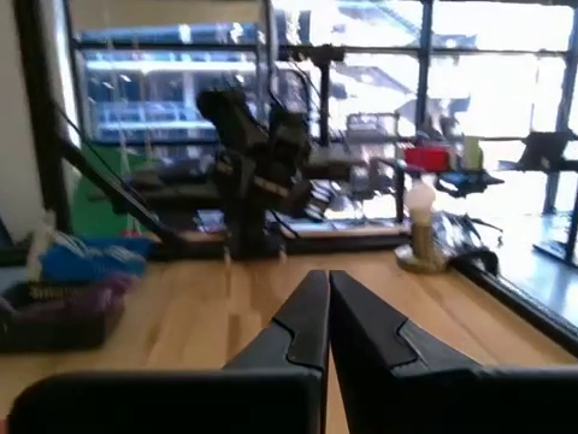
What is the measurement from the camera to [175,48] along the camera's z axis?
134.01 inches

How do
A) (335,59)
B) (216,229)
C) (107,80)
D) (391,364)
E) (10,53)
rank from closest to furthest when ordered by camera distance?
(391,364) < (216,229) < (335,59) < (10,53) < (107,80)

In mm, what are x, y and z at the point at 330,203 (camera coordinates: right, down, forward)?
(66, -22, 619)

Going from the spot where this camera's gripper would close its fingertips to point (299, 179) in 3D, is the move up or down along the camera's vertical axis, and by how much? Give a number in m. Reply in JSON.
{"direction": "up", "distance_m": 0.074}

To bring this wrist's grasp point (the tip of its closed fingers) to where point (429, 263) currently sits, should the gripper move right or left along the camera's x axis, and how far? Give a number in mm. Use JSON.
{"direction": "right", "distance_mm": 239}

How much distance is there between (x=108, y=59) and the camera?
3397 mm

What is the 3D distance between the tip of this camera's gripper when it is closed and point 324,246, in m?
0.69

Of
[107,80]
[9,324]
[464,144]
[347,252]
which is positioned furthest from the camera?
[107,80]

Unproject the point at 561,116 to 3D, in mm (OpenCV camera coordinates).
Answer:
(2645, -974, 3724)

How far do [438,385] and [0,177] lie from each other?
3.72 metres

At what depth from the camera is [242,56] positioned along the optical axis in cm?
344.7

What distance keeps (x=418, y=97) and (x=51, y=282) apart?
359.6 cm

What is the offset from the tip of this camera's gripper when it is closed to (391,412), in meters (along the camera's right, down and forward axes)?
(0.003, 0.009, -0.053)

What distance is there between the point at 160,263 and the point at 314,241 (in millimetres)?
308

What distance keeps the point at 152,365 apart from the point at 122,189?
0.41 metres

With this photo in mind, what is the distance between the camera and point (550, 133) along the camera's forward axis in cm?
258.2

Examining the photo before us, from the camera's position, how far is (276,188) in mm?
575

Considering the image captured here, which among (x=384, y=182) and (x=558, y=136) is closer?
(x=558, y=136)

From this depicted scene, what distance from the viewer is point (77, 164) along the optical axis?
69.9 centimetres

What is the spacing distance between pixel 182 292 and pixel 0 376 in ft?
0.83

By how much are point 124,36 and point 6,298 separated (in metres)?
3.47

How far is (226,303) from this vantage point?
1.928 ft

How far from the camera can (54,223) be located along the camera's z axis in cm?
71.2

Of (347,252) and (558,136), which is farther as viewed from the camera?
(558,136)

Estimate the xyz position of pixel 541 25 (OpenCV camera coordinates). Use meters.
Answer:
(2.294, -1.736, 3.497)

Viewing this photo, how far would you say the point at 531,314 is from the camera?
529 millimetres

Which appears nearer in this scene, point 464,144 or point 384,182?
point 464,144
